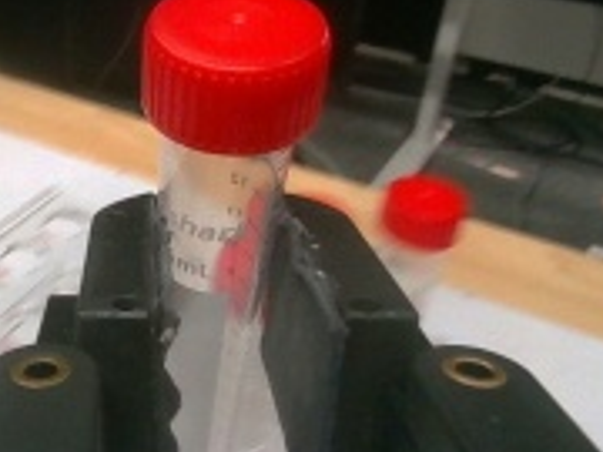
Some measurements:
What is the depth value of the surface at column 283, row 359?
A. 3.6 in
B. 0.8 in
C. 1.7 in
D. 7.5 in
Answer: A.
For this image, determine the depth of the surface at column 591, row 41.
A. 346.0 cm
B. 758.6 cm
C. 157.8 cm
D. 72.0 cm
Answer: C.
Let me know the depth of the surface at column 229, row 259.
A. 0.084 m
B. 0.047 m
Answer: A.
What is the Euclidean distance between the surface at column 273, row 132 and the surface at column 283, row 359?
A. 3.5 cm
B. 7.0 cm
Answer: A.
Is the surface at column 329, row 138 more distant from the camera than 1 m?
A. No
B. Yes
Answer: B.
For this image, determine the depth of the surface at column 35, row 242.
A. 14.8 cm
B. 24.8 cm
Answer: B.
